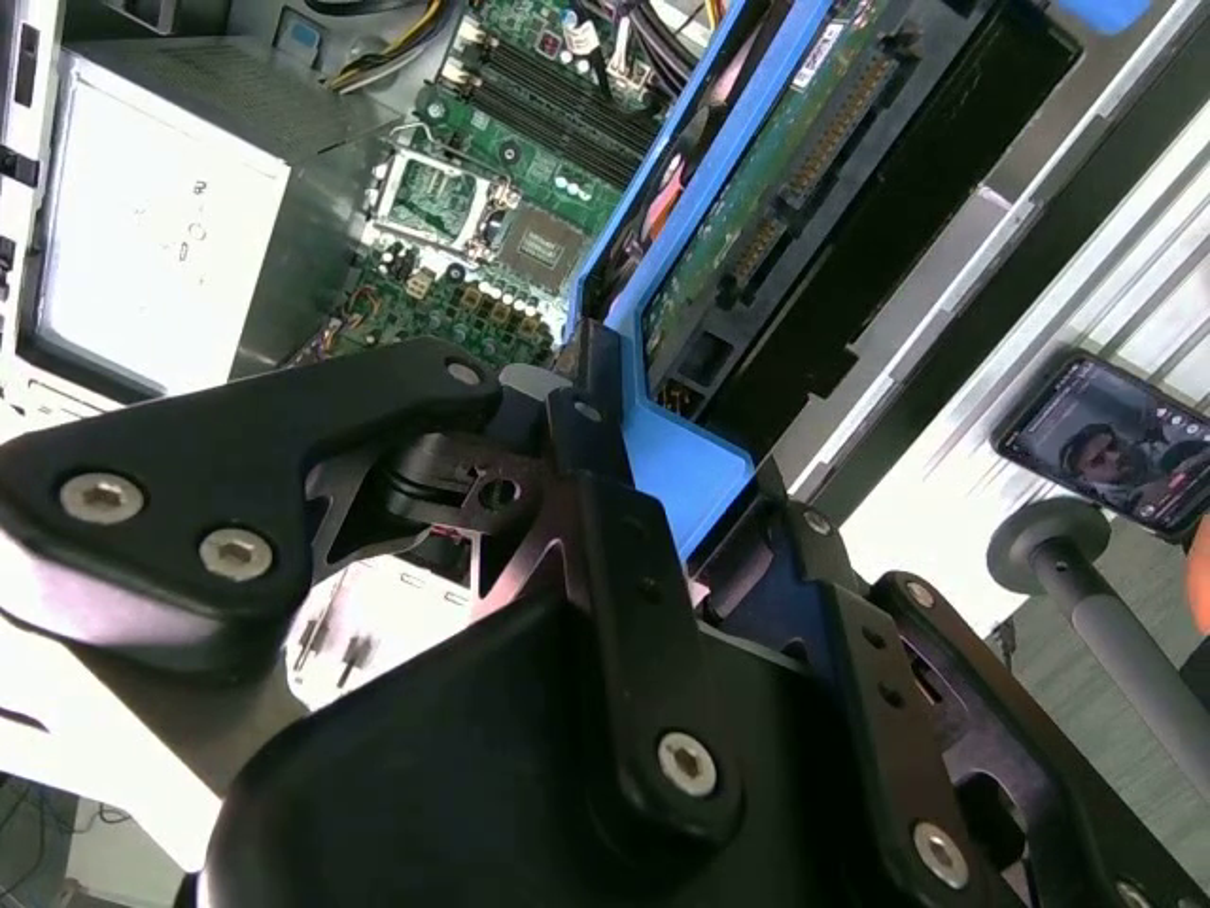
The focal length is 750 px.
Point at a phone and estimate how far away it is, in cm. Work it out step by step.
Pixel: (1118, 443)
Edges: (1087, 496), (1145, 383)
Size in pixels = √((1145 - 1087)² + (496 - 383)²) = 127 px
Physical size ≈ 8.1 cm
Depth = focal length · physical size / size in pixels = 750 · 8.1 / 127 = 47.8 cm
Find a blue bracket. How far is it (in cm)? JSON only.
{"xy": [668, 443], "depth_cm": 13.1}
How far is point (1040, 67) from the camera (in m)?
0.106
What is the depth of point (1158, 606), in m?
1.585
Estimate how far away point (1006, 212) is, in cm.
26.0
